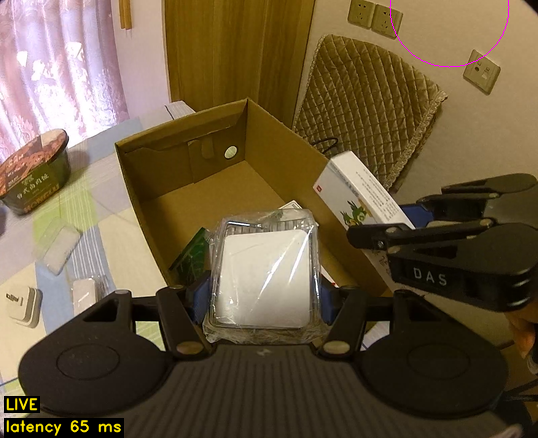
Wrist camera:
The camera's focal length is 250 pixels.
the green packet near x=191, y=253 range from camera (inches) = 11.5
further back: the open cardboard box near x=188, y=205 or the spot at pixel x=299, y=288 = open cardboard box near x=188, y=205
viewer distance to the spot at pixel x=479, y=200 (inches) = 4.7
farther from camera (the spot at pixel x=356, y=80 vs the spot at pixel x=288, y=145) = spot at pixel x=356, y=80
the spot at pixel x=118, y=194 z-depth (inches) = 15.2
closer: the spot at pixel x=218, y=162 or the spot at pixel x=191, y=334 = spot at pixel x=191, y=334
